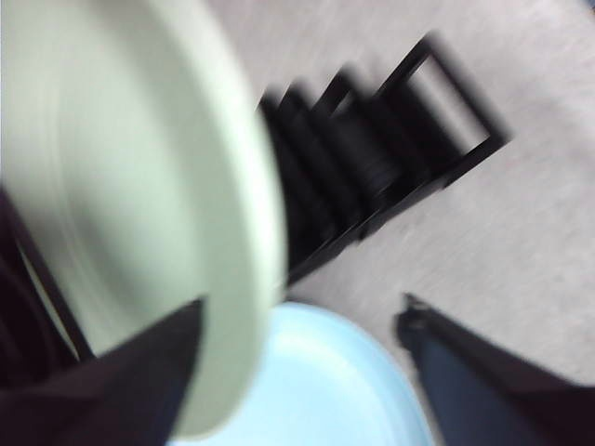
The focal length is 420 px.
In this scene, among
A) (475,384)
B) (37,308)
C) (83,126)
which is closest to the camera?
(475,384)

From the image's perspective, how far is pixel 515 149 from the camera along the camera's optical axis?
1.656 feet

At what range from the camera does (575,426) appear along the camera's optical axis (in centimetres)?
6.1

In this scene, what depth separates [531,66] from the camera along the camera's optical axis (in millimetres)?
606

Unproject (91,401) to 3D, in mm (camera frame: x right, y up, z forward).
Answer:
(-37, -31, 73)

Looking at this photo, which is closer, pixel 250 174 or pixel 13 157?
pixel 250 174

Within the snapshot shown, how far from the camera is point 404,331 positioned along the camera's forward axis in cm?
12.8

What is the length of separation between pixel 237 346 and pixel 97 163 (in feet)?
0.408

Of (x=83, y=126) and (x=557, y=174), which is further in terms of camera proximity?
(x=557, y=174)

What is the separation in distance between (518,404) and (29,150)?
249 mm

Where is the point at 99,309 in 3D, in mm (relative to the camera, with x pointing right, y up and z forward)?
(-114, -48, 236)

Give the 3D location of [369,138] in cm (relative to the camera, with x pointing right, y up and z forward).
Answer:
(5.1, 6.7, 33.2)

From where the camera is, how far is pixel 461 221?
0.419m

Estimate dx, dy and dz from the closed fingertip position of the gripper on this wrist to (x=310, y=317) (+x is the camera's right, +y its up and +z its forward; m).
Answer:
(0.005, -0.039, 0.164)

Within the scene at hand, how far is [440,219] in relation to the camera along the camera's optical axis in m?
0.410

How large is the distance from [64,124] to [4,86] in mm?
31

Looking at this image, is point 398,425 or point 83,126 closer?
point 83,126

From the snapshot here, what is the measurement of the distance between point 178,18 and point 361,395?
0.261 m

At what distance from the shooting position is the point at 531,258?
16.98 inches

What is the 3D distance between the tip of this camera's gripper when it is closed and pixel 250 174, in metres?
0.047

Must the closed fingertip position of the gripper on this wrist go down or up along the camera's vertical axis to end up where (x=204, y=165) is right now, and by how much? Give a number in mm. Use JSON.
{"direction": "up", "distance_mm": 48}

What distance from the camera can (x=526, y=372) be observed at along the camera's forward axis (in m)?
0.085

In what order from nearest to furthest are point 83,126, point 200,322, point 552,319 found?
point 200,322 < point 83,126 < point 552,319

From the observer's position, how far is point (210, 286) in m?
0.171

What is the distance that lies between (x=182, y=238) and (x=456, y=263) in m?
0.284

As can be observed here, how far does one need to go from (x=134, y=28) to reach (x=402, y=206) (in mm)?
253

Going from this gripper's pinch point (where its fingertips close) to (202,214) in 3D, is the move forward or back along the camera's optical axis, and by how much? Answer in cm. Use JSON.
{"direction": "forward", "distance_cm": 3.5}
